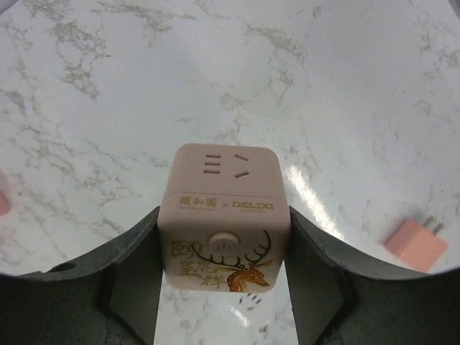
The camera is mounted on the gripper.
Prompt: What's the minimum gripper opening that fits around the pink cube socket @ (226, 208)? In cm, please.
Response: 5.3 cm or so.

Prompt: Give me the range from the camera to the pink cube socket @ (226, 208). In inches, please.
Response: Somewhere near 4.5 in.

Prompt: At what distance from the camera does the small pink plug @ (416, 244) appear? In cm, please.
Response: Looks like 28.8 cm.

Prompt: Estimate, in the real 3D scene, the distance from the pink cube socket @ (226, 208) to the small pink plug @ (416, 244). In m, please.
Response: About 0.267 m apart.

